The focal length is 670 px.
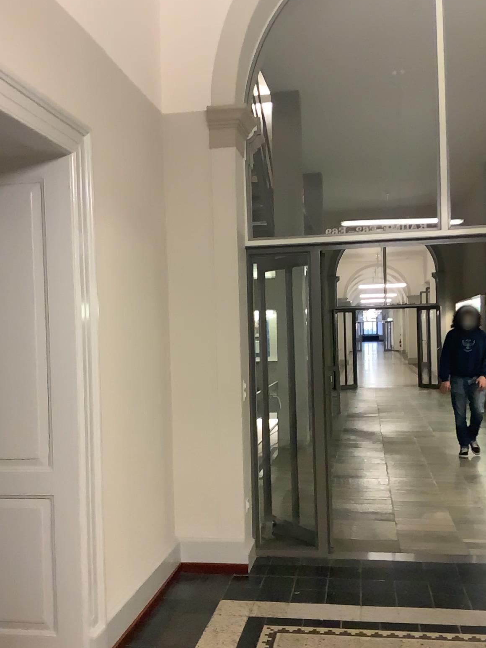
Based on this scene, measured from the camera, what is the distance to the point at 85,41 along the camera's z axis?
3.22 metres

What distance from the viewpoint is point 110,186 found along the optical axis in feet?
11.3

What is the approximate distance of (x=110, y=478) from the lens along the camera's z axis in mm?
3311

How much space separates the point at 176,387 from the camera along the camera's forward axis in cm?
444

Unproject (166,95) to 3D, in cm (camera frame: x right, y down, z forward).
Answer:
(-50, -152, 447)

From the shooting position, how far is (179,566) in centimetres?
438

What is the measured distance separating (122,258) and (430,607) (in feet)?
8.29

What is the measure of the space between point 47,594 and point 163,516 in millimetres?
1375

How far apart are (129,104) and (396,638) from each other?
3.19m

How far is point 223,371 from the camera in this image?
14.2 ft

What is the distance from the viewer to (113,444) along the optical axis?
11.0 ft

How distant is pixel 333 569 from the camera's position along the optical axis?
426 centimetres

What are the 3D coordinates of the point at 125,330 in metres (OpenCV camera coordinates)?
(-0.62, 0.04, 3.59)

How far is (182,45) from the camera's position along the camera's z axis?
4.43 m

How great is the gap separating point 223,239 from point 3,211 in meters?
1.60

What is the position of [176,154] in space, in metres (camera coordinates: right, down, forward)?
(-0.44, -1.12, 4.45)

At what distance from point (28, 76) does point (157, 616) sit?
110 inches
